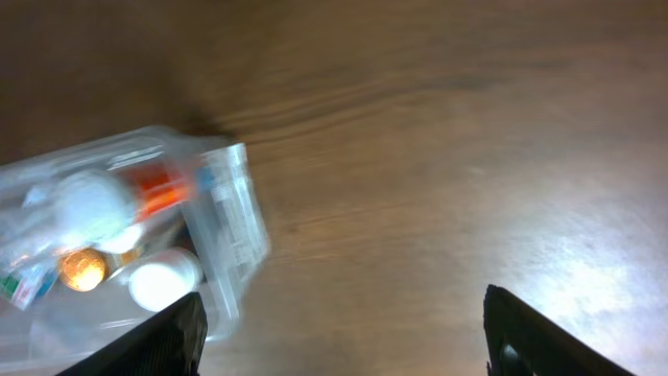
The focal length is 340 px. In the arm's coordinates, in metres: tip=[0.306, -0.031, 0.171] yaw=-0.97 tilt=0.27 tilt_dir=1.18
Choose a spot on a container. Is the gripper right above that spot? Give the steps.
Container: at (52, 333)
Going straight down, the gripper lands at: (366, 185)
Error right in the picture ≈ -0.335 m
Error up in the picture ≈ -0.177 m
Picture right, in the arm's axes = (cos(yaw), sin(yaw)) = (cos(-0.97), sin(-0.97)) = (0.565, -0.825)
Picture up, in the arm's axes = (-sin(yaw), cos(yaw)) = (0.825, 0.565)
Move = error right * picture right + error up * picture up = -0.335 * (0.565, -0.825) + (-0.177) * (0.825, 0.565) = (-0.335, 0.176) m
Target = tip + move = (0.306, -0.031) + (-0.335, 0.176) = (-0.029, 0.145) m
Length of the move = sqrt((-0.335)^2 + 0.176^2) = 0.378 m
Lined up (within 0.02 m)? 0.378 >= 0.02, so no
